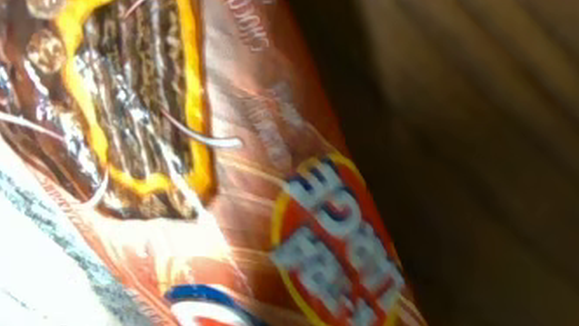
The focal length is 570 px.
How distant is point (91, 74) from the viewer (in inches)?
2.65

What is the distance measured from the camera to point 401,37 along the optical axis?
0.275ft

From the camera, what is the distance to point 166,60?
0.066 metres

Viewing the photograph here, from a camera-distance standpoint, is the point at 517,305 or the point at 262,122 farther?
the point at 517,305

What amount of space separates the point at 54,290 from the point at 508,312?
0.081 m

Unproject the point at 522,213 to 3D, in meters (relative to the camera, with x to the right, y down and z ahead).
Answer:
(0.039, 0.008, 0.091)

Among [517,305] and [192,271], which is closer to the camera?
[192,271]

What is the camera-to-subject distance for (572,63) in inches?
3.26

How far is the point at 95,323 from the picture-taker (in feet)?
0.340

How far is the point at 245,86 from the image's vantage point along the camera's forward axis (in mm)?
67

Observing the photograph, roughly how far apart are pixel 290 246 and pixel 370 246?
0.012m

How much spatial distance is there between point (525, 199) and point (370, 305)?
1.37 inches

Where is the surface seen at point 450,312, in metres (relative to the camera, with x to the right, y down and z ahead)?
(0.029, 0.027, 0.098)

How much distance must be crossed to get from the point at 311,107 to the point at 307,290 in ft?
0.076

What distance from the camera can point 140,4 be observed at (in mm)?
64

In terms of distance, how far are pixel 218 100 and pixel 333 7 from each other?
0.087 ft

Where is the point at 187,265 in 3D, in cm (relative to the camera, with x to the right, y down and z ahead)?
(-1.3, 1.3, 7.4)

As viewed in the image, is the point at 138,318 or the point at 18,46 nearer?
the point at 18,46

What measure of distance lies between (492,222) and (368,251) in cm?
2.9

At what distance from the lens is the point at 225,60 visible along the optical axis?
0.217ft

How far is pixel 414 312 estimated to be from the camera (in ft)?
0.265
